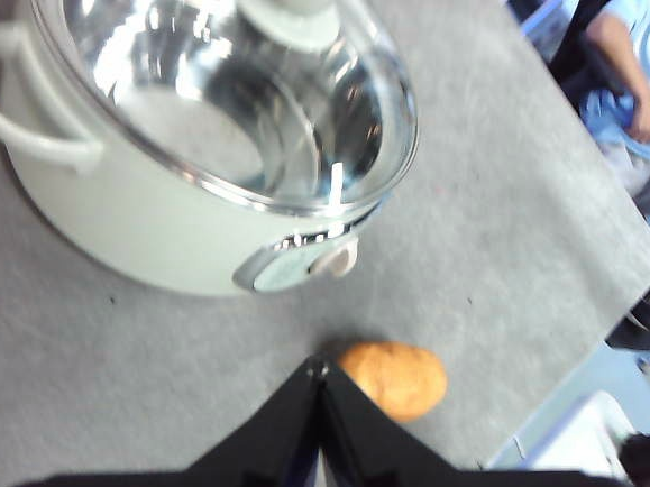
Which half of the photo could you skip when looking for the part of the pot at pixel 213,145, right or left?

right

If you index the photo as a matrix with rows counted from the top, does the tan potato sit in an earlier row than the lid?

no

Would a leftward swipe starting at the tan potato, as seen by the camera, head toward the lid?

yes

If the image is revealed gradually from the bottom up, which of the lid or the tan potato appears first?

the tan potato

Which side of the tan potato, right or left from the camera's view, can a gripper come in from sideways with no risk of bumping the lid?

right

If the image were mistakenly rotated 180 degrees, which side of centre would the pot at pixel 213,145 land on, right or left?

right

